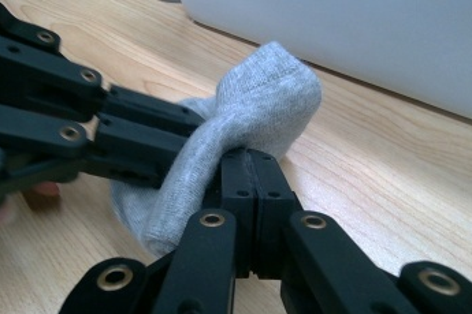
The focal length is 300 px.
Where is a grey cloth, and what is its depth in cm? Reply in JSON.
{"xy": [260, 108], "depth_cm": 9.0}
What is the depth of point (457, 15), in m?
0.11
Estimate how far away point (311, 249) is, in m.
0.06
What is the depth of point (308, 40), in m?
0.16
